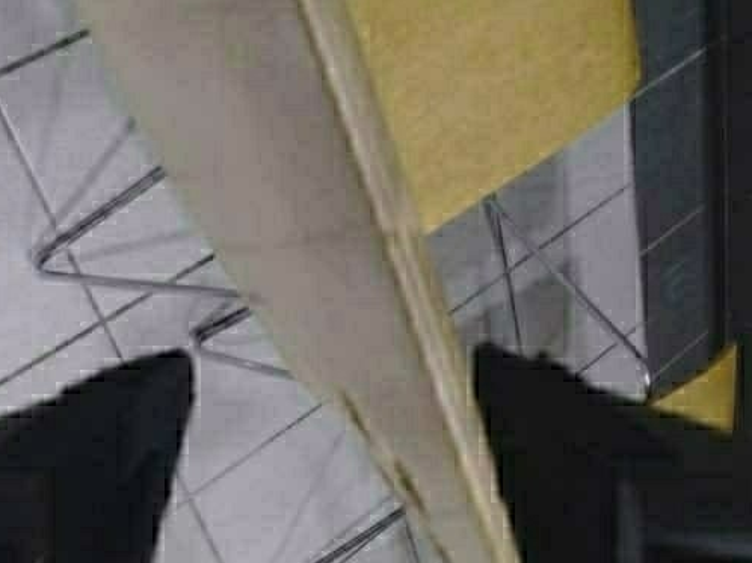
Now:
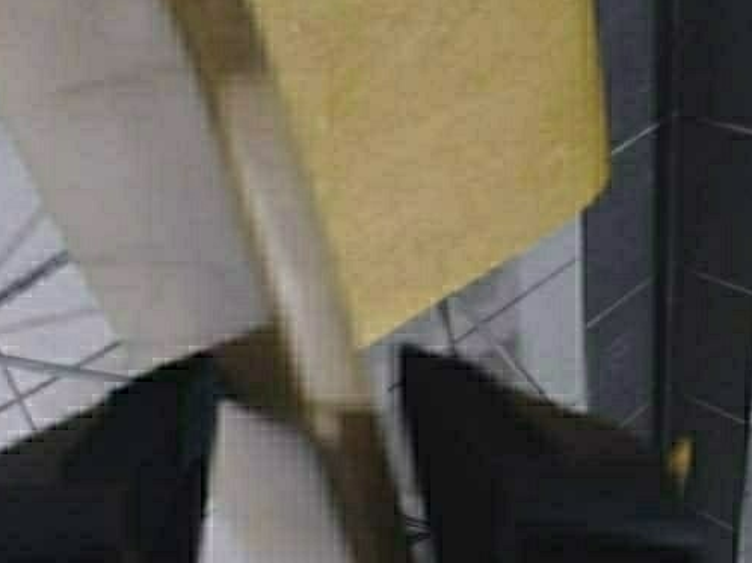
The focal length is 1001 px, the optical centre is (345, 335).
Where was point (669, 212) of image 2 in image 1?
[723, 138]
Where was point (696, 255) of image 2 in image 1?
[751, 181]
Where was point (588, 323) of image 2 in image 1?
[642, 251]
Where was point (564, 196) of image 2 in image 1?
[596, 98]
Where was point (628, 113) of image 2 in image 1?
[676, 40]
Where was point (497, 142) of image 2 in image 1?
[529, 46]
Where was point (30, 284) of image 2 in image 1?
[112, 212]
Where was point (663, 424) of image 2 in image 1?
[724, 354]
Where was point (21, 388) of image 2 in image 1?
[106, 313]
